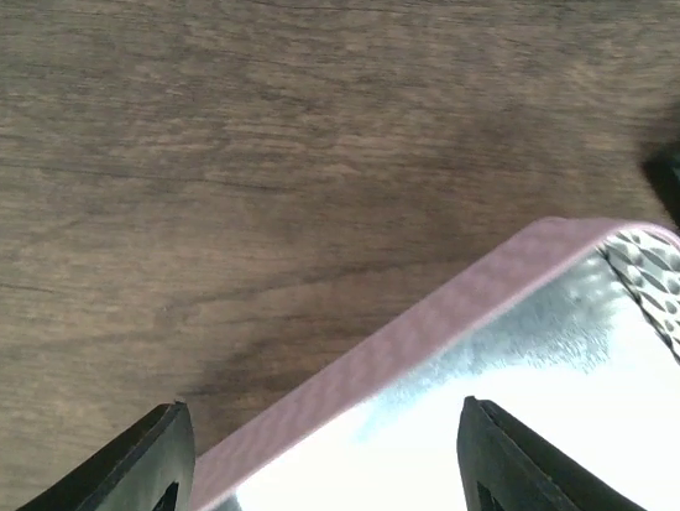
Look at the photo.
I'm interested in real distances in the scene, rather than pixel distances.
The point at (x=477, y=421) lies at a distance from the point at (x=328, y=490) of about 10.0 cm.
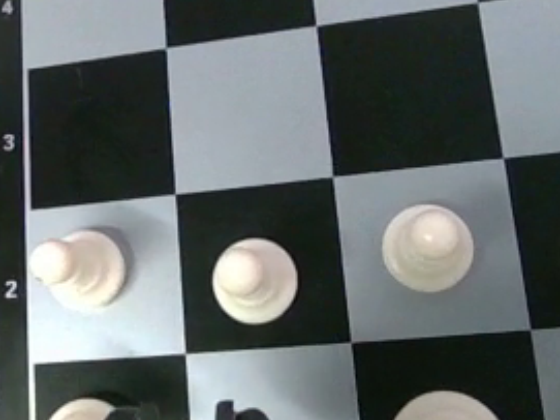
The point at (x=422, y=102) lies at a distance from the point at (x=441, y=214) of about 2.5 cm.
